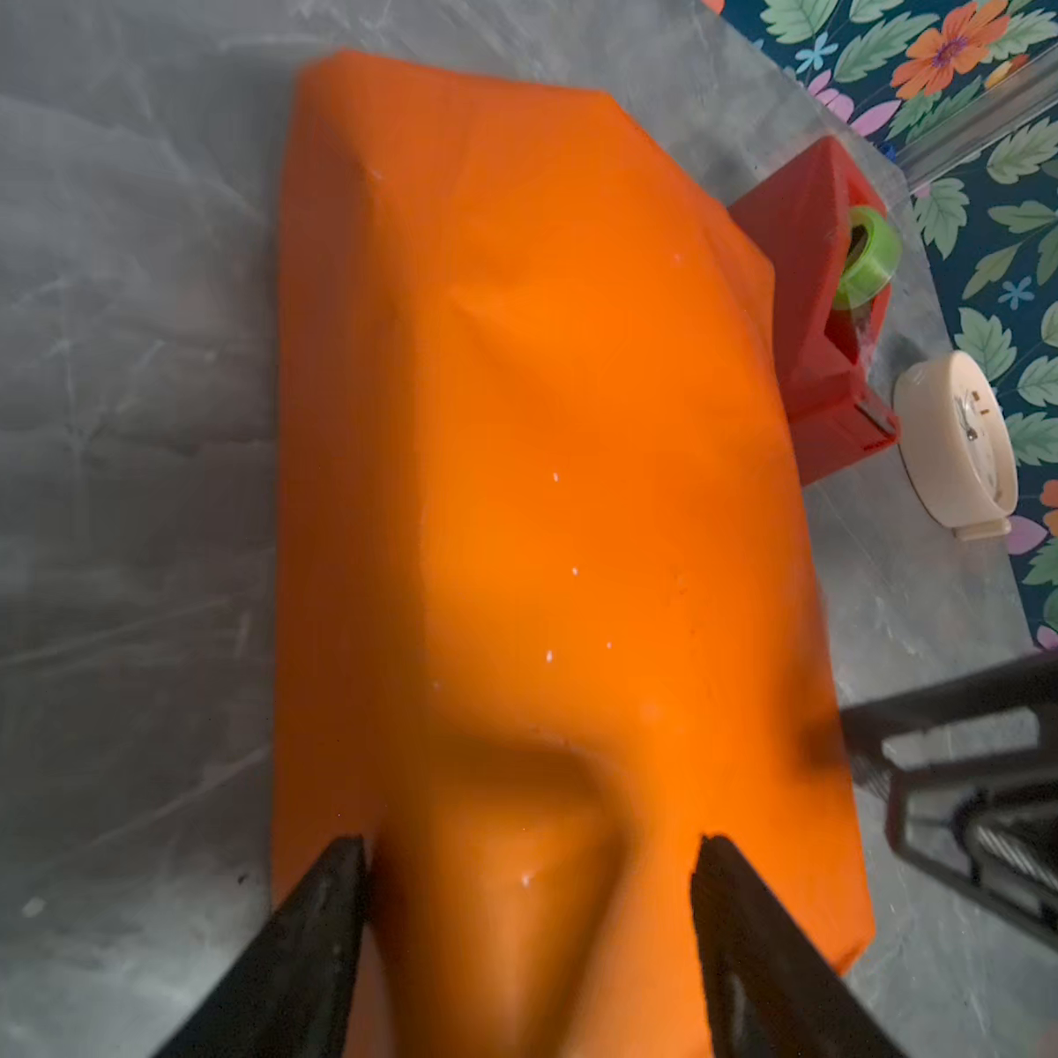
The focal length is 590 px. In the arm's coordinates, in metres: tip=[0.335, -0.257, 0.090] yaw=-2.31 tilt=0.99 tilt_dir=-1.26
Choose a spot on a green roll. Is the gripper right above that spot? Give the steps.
Green roll: pixel (874, 248)
Where the gripper would land: (534, 878)
Error right in the image ≈ 0.192 m
Error up in the image ≈ 0.227 m
Image right, in the arm's axes = (cos(yaw), sin(yaw)) = (cos(-2.31), sin(-2.31)) = (-0.674, -0.739)
Image up, in the arm's axes = (-sin(yaw), cos(yaw)) = (0.739, -0.674)
Move = error right · image right + error up · image up = 0.192 · (-0.674, -0.739) + 0.227 · (0.739, -0.674) = (0.038, -0.295) m
New position = tip + move = (0.335, -0.257) + (0.038, -0.295) = (0.373, -0.552) m
Length of the move = √(0.038² + (-0.295)²) = 0.297 m
Lined up (within 0.02 m)? 0.297 ≥ 0.02, so no
